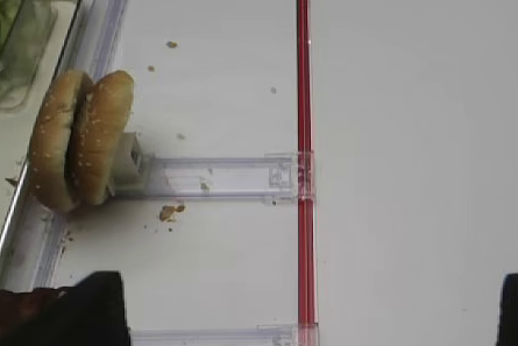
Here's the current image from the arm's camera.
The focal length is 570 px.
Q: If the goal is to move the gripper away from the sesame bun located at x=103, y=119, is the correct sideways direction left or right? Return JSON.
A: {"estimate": "right"}
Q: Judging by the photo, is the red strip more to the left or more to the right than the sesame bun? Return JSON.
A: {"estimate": "right"}
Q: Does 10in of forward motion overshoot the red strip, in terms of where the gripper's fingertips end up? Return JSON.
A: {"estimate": true}
